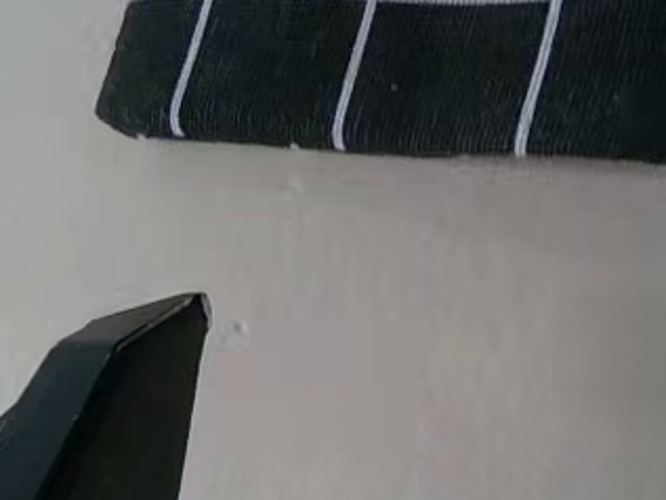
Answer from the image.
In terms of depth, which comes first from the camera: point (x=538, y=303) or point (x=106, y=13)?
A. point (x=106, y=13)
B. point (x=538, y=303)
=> B.
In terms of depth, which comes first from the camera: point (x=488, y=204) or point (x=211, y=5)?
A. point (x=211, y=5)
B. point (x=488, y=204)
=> B.
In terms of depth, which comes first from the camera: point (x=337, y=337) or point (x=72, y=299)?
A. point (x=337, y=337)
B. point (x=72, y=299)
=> A.
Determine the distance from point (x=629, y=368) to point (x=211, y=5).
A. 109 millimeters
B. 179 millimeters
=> A.
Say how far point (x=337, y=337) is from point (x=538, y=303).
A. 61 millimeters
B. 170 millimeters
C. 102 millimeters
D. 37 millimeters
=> D.
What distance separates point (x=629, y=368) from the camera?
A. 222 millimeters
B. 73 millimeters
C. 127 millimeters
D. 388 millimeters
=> C.
